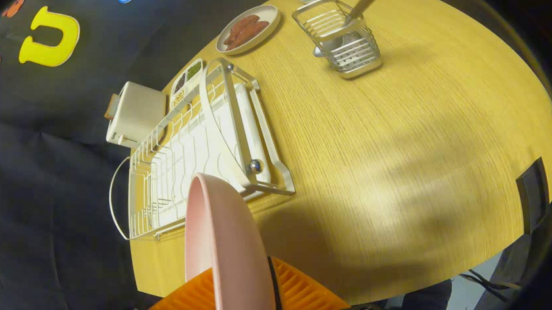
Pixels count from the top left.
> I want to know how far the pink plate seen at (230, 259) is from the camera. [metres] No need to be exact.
0.08 meters.
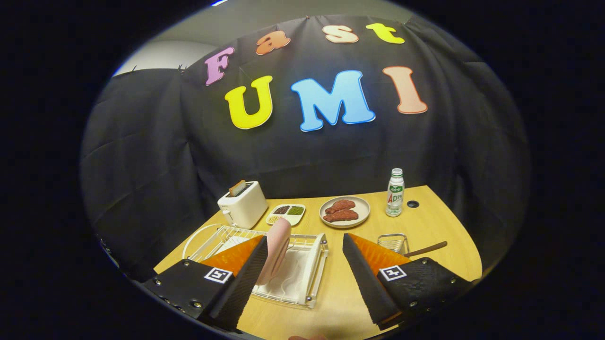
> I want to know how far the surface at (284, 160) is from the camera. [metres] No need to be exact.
0.74 meters.
